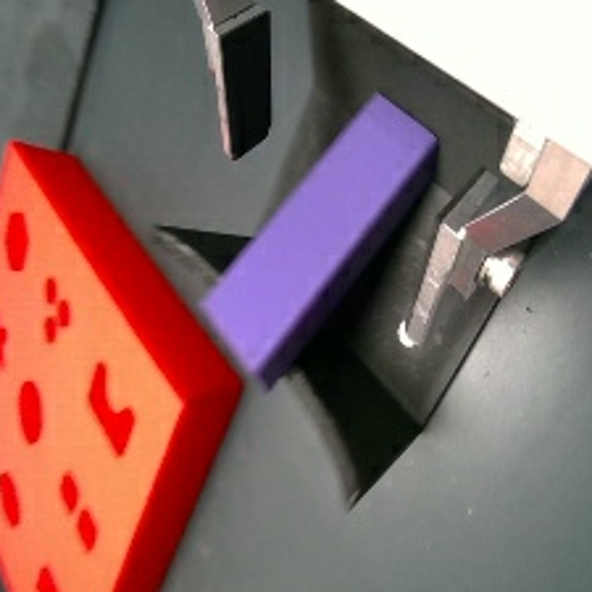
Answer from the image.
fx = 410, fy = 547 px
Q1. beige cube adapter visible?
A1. No.

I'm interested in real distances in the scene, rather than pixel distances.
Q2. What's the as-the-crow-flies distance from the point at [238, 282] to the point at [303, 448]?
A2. 10.3 cm.

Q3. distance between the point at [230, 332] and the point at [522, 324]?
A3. 11.9 cm.

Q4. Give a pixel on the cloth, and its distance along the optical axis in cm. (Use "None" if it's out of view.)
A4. None

